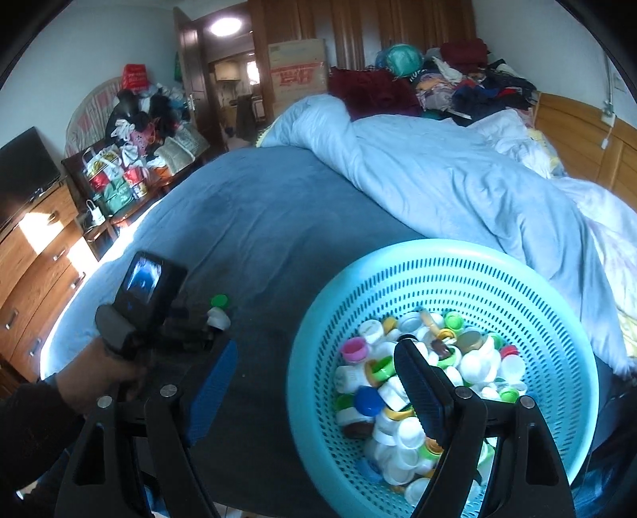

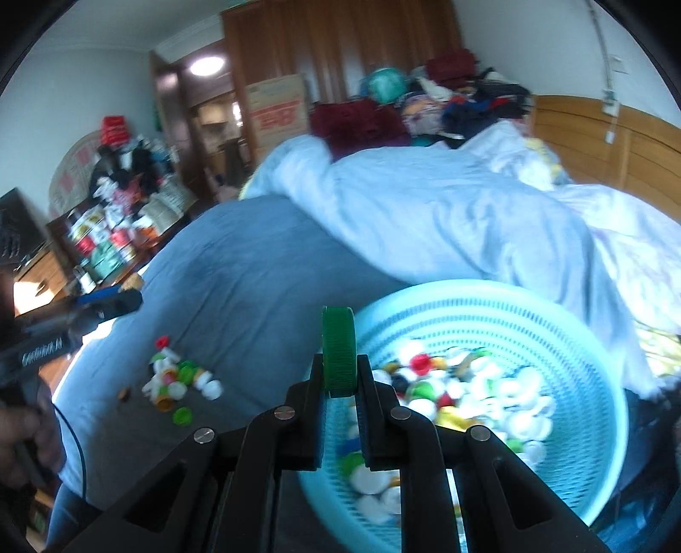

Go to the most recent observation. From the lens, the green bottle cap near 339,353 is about 10.4cm away.
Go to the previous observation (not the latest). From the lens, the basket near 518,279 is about 24.7cm away.
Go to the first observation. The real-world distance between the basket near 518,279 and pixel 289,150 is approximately 109.6cm.
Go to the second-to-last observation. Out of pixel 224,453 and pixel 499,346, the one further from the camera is pixel 499,346.
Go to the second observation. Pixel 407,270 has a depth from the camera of 52.8cm.
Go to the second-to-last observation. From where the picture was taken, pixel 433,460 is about 16.2cm away.
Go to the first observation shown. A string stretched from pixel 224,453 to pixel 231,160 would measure 117.5cm.
